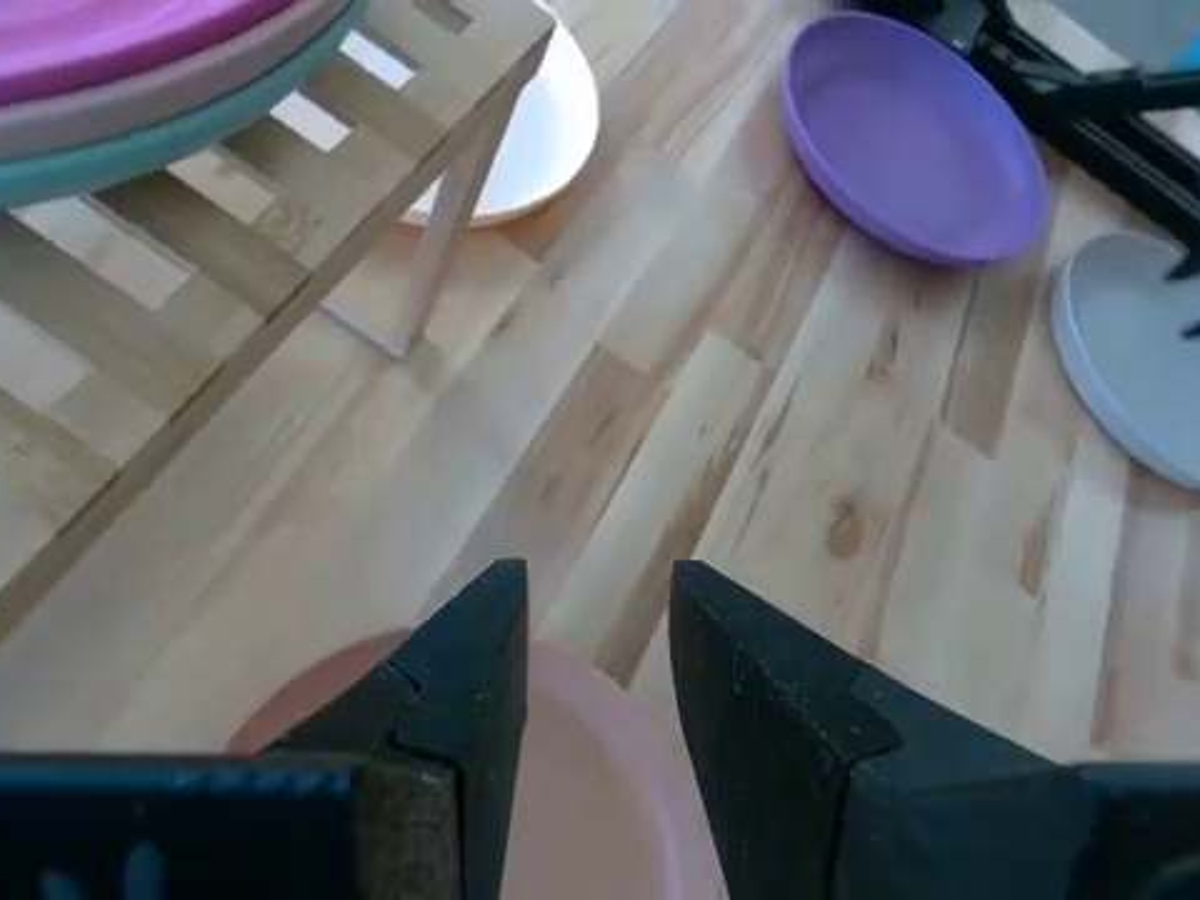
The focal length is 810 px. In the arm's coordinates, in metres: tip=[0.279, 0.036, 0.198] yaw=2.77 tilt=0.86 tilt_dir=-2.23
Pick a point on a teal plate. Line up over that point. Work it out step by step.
Teal plate: pixel (106, 153)
Spot straight below the gripper: (380, 763)
Offset right in the picture ~ -0.080 m
Offset up in the picture ~ 0.072 m
Picture right, in the arm's axes = (cos(yaw), sin(yaw)) = (cos(2.77), sin(2.77)) = (-0.932, 0.363)
Picture up, in the arm's axes = (-sin(yaw), cos(yaw)) = (-0.363, -0.932)
Move = offset right * picture right + offset up * picture up = -0.080 * (-0.932, 0.363) + 0.072 * (-0.363, -0.932) = (0.048, -0.096) m
Goal = tip + move = (0.279, 0.036) + (0.048, -0.096) = (0.327, -0.060) m
Length of the move = sqrt(0.048**2 + (-0.096)**2) = 0.107 m
Lined up before moving (within 0.02 m)? 0.107 >= 0.02, so no
